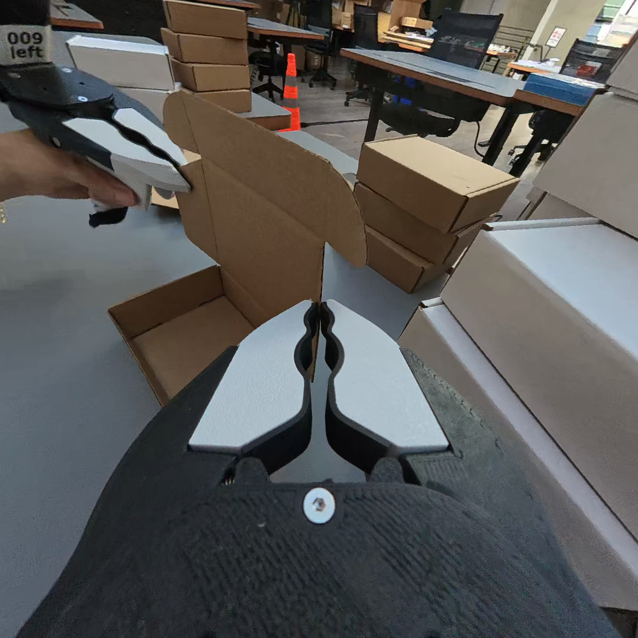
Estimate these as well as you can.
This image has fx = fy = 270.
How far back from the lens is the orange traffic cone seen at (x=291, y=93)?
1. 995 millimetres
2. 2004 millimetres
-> 2. 2004 millimetres
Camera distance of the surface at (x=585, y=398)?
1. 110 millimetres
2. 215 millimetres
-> 1. 110 millimetres
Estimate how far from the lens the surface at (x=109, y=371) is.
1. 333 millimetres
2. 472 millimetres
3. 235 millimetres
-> 3. 235 millimetres
